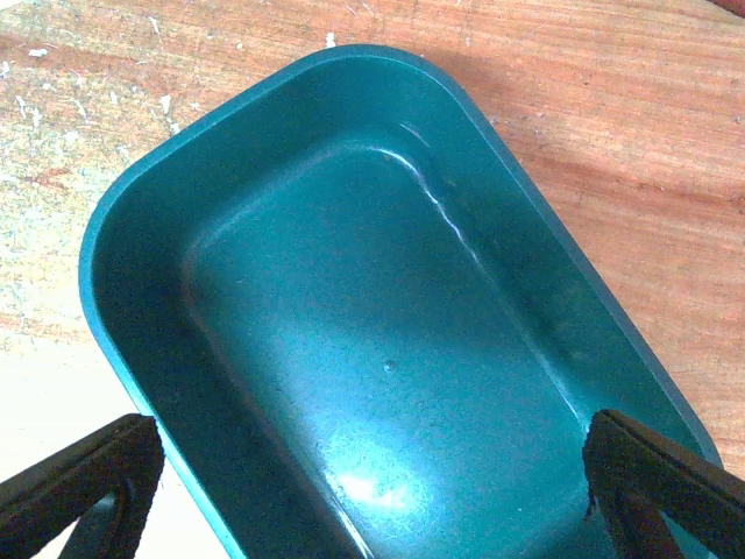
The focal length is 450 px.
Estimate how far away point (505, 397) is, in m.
0.223
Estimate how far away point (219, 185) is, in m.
0.214
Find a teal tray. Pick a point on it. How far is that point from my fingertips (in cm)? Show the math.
Where the fingertips would meet: at (373, 433), depth: about 9.6 cm
Teal tray: at (374, 346), depth: about 22.4 cm
Forward = object depth - fingertip depth = 22.4 - 9.6 = 12.8 cm
Right of the fingertips: about 0.2 cm
Down from the fingertips: about 0.1 cm
Distance = sqrt(forward^2 + right^2 + down^2) = sqrt(12.8^2 + 0.2^2 + 0.1^2) = 12.8 cm
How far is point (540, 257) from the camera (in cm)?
18.1
